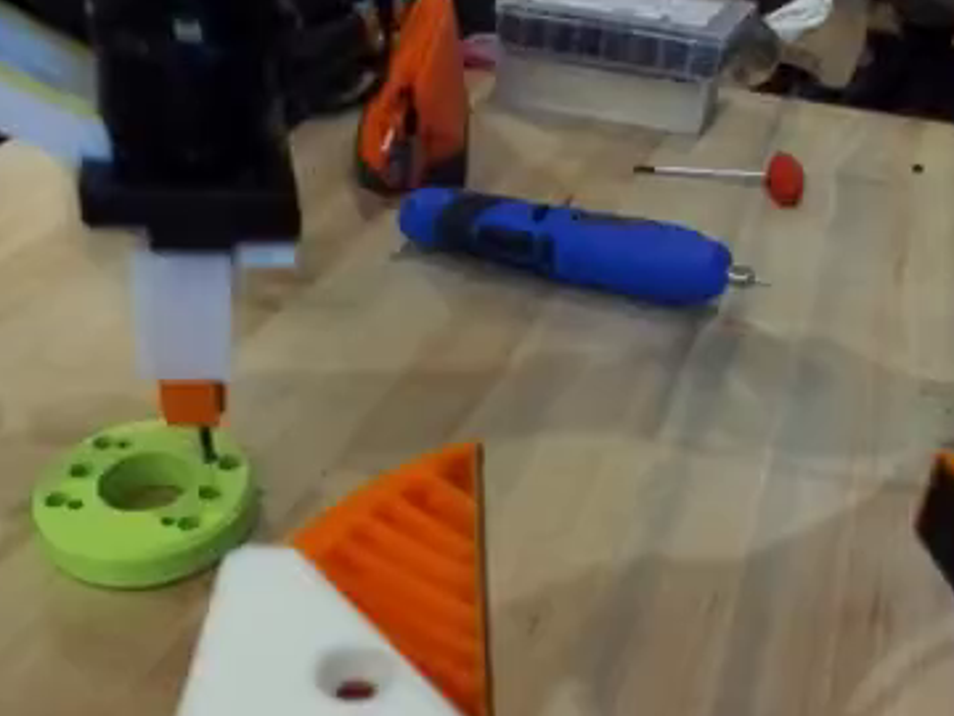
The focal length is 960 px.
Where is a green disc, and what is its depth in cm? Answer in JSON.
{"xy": [141, 510], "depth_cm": 41.5}
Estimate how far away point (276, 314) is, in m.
0.55
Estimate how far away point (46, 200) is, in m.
0.66
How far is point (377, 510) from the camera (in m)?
0.17
